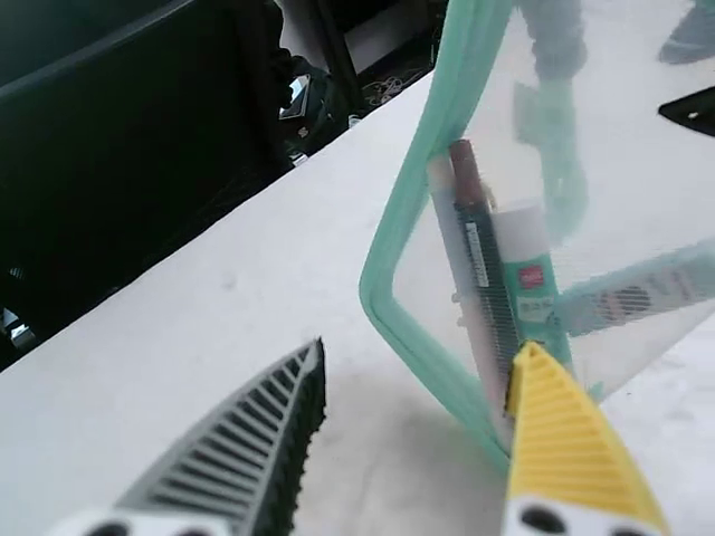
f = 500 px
- What's the camera's distance to the point at 148,343? Round it.
- 44 cm
- quick check: the point at 190,514 or the point at 219,36 closer to cam?
- the point at 190,514
- In this image, is the point at 125,60 over 110 cm away from the camera? Reply YES or NO.
- NO
- Report the depth value at the point at 25,217. Round it.
- 57 cm
- Compute the depth of the point at 259,286 in camera coordinates. Round it.
- 43 cm
- How far apart are the point at 219,36 and the point at 25,217 in real space, point to point? Round it.
- 31 cm
